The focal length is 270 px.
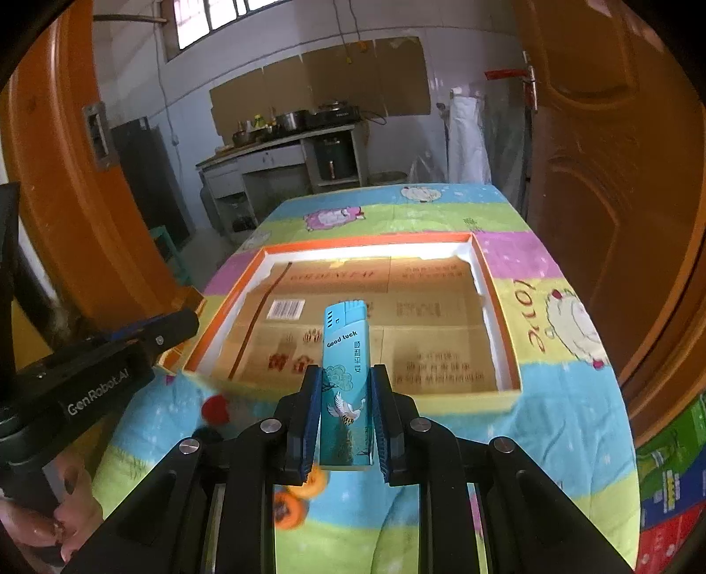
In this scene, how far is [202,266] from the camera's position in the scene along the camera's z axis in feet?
6.397

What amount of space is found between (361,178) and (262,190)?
2.632 ft

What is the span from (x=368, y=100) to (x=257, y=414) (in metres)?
2.131

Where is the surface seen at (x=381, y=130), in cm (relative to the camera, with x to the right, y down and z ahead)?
(24.5, -126.5, 171.2)

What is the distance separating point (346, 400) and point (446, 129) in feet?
7.006

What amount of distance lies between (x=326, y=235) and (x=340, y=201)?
0.164 m

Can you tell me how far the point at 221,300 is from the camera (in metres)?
0.360

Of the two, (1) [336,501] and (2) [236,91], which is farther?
(2) [236,91]

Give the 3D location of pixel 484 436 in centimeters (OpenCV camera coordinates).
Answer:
(10.1, 10.0, 16.7)

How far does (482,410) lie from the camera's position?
0.176 metres

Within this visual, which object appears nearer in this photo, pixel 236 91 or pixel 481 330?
pixel 481 330

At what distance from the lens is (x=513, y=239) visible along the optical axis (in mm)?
355

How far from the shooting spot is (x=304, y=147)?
4.870 ft

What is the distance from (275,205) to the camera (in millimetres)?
1927

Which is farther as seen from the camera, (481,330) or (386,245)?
(386,245)

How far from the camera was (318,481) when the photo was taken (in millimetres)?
159

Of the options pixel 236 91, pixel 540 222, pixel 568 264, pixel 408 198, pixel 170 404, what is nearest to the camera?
pixel 170 404

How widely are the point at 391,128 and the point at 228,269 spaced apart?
1.837m

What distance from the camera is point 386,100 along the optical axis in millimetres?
1593

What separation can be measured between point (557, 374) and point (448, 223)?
30.4 centimetres

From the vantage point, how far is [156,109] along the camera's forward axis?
67.79 inches

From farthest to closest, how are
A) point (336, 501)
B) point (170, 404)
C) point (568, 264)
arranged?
point (568, 264)
point (170, 404)
point (336, 501)

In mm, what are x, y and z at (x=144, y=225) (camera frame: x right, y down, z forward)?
(-279, -105, 286)
